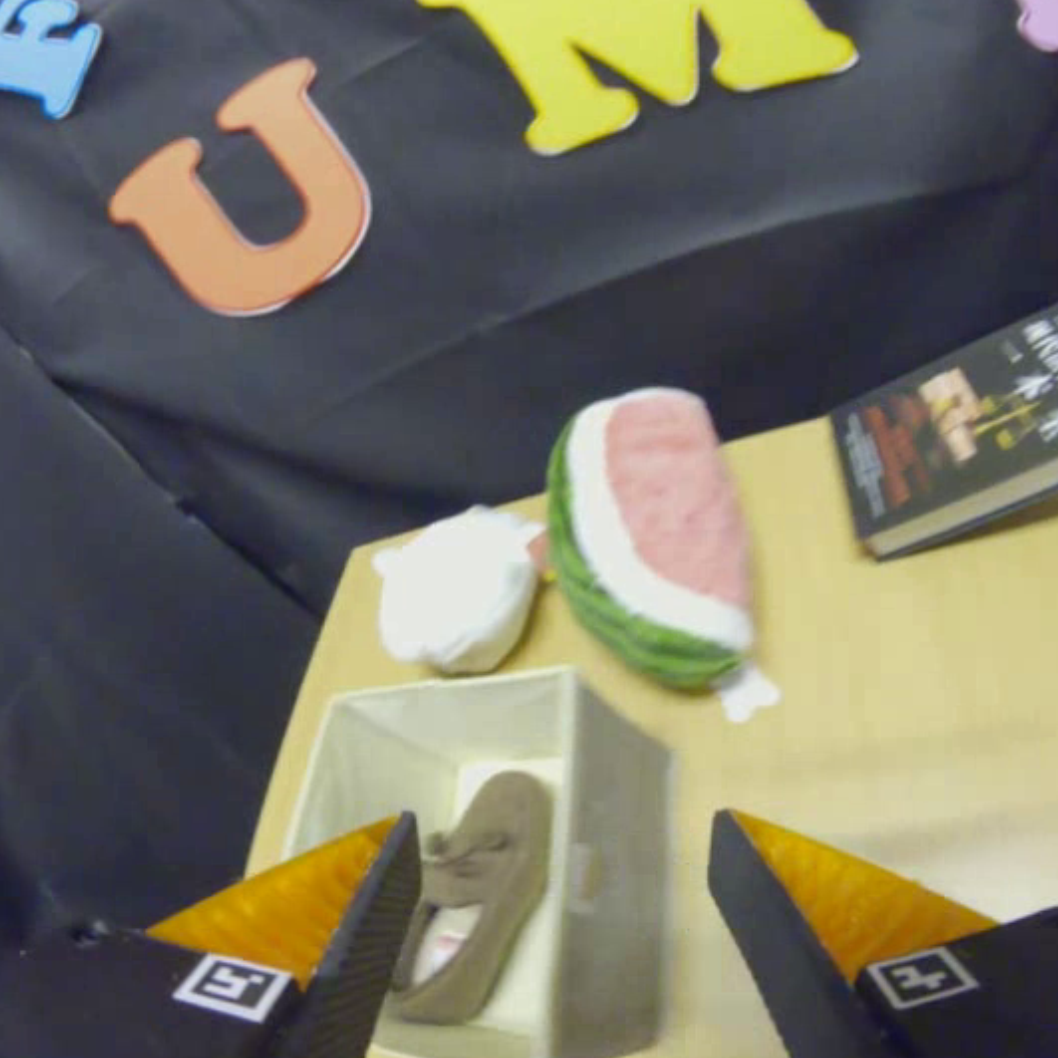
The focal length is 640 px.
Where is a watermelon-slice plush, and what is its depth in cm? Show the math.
Location: (646, 536)
Edges: (553, 567), (744, 521)
Size in the image = √((744 - 553)² + (567 - 521)²) = 196 px
Real size ≈ 14.6 cm
Distance from the camera = focal length × real size / size in the image = 640 × 14.6 / 196 = 47.7 cm
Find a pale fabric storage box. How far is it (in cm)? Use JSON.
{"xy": [415, 742], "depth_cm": 45.5}
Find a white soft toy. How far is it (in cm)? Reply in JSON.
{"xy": [459, 576], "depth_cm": 52.4}
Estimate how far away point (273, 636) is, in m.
0.972
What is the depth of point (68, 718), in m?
0.667
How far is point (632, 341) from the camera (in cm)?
68.1
